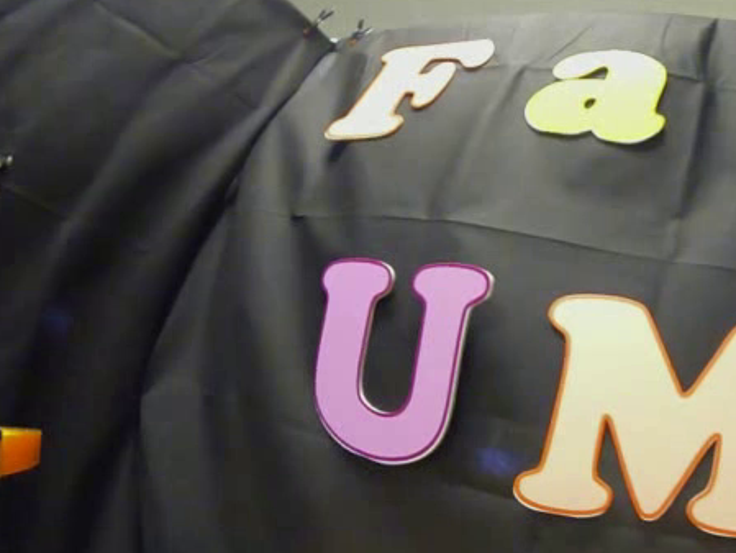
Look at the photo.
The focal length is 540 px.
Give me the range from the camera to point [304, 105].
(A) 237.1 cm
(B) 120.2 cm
(B)

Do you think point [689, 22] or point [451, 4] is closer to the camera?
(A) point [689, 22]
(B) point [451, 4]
(A)

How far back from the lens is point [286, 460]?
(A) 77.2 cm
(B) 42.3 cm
(A)

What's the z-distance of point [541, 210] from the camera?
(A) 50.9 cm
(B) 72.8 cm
(B)

